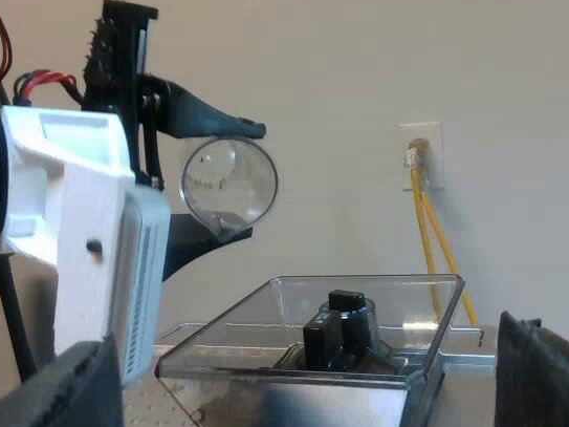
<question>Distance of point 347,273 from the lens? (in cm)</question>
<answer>122 cm.</answer>
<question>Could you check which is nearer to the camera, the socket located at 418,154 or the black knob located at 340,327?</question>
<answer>The black knob.</answer>
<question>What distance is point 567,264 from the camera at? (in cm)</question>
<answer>107 cm.</answer>
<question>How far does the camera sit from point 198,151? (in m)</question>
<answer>0.35 m.</answer>
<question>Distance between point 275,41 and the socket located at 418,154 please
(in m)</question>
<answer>0.33 m.</answer>
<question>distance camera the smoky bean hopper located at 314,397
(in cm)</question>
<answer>30 cm.</answer>
